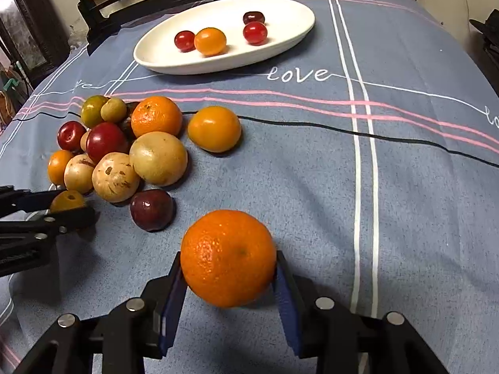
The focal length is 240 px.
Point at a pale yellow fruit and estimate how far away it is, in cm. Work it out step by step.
Location: (158, 156)
Edges: (140, 176), (178, 139)
Apparent size = sqrt((178 - 140)^2 + (176 - 139)^2) = 53 px
Real size ≈ 4.0 cm
Distance from the camera = focal length * real size / apparent size = 240 * 4.0 / 53 = 18.1 cm
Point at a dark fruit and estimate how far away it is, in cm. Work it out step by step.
Location: (151, 208)
Edges: (149, 190), (157, 230)
Apparent size = sqrt((157 - 149)^2 + (230 - 190)^2) = 41 px
Real size ≈ 2.9 cm
Distance from the camera = focal length * real size / apparent size = 240 * 2.9 / 41 = 17.0 cm
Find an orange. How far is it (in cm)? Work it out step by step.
Location: (229, 251)
Edges: (228, 209), (228, 307)
Apparent size = 307 - 209 = 98 px
Real size ≈ 4.2 cm
Distance from the camera = focal length * real size / apparent size = 240 * 4.2 / 98 = 10.3 cm
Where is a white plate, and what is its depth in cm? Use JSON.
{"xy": [290, 20], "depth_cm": 27.7}
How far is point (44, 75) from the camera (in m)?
1.23
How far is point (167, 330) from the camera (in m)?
0.07
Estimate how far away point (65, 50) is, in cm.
113.0
